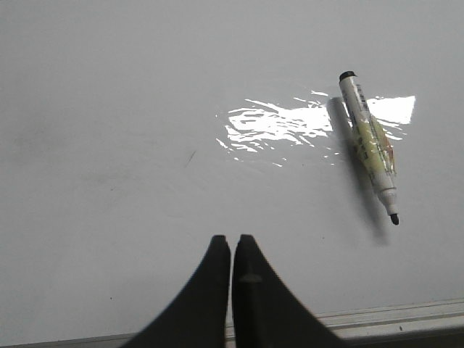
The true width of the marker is 2.5 cm.
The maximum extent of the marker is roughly 10.9 cm.
